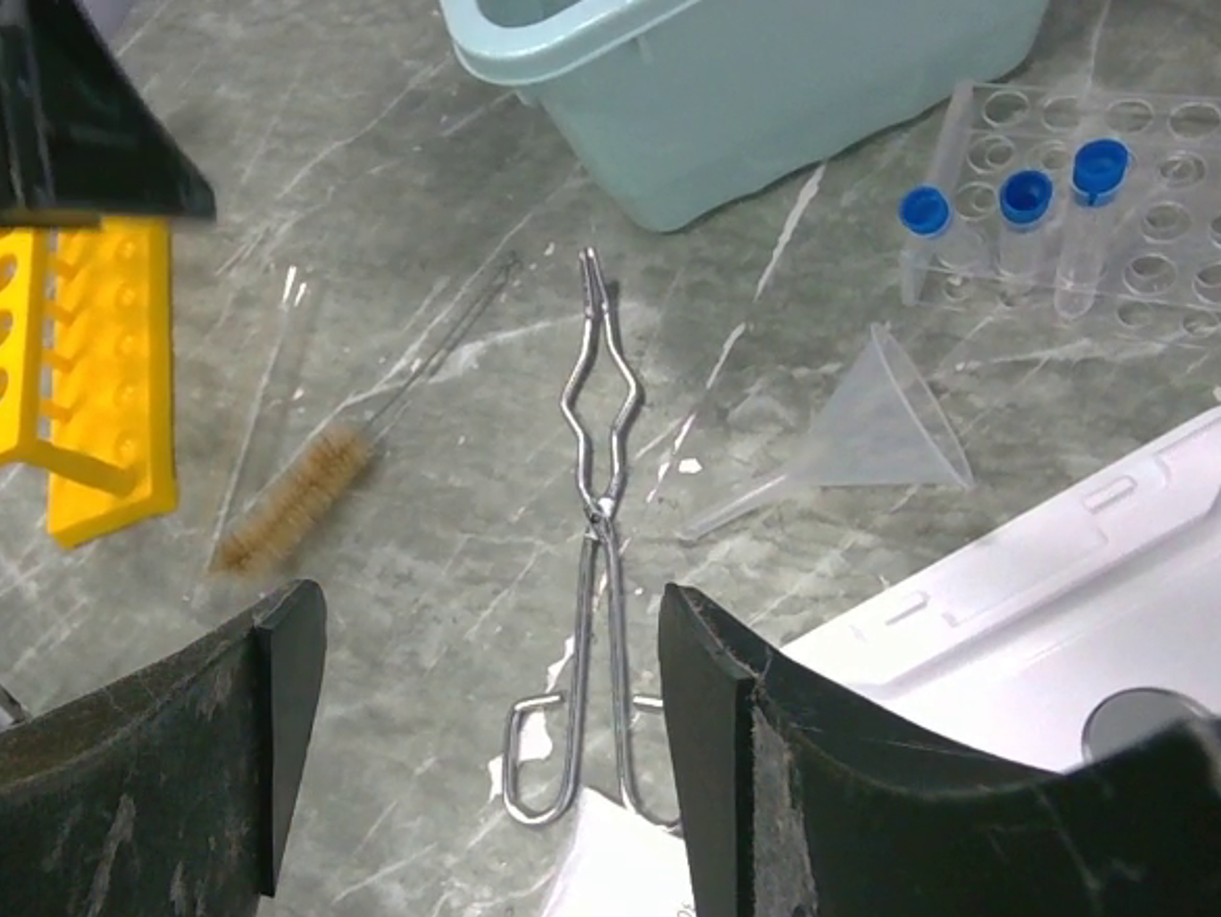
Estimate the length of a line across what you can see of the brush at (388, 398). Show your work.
Physical span ~ 19.6 cm
Endpoints: (232, 572), (516, 256)
Apparent span = sqrt((516 - 232)**2 + (572 - 256)**2) = 425 px
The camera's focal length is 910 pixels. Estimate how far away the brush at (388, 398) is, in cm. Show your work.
Distance = focal length * physical span / apparent span = 910 * 19.6 / 425 = 42.0 cm
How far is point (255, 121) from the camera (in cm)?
52.8
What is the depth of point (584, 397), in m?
0.389
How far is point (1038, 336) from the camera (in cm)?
32.3
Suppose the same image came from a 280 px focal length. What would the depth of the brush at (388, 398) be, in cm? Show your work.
Distance = focal length * physical span / apparent span = 280 * 19.6 / 425 = 12.9 cm
